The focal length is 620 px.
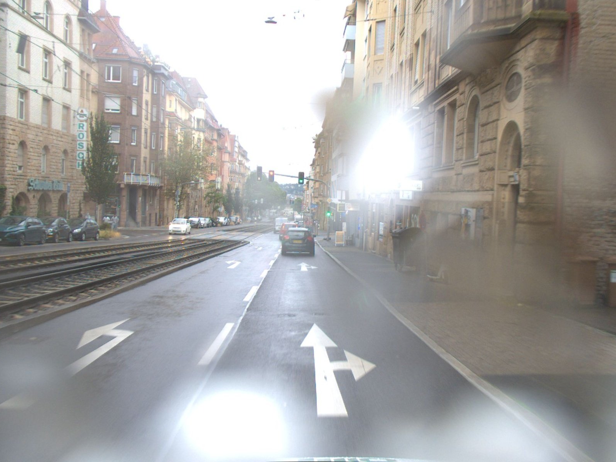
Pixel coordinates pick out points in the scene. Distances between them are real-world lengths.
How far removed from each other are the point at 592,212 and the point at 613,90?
2270mm

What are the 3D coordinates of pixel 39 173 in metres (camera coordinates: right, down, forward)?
(-19.03, -3.86, 44.32)

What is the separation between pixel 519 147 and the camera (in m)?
13.8

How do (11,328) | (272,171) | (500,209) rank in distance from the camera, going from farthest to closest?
(272,171) → (500,209) → (11,328)

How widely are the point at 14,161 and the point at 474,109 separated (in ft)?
109

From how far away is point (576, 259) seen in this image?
11401mm

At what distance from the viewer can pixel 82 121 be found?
50.8 meters

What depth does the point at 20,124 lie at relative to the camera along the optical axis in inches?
1613

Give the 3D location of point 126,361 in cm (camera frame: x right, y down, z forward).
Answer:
(-200, 137, 686)

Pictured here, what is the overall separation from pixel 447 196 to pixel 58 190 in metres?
37.4

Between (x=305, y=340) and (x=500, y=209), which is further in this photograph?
(x=500, y=209)

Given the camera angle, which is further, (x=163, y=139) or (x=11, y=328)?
(x=163, y=139)

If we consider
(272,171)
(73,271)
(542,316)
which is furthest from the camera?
(272,171)

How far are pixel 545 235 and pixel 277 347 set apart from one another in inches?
259

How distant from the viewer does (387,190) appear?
31614 millimetres

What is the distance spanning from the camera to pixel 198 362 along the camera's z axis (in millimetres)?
6854

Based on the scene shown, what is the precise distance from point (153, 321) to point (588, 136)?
871 cm

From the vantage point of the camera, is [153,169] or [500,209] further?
[153,169]

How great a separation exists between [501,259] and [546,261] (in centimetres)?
206

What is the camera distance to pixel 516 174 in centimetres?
1360

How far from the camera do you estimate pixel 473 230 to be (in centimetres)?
1458

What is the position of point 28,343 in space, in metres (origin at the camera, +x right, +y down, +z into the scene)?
(-3.50, 1.34, 7.84)

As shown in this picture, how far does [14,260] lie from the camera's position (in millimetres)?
20515
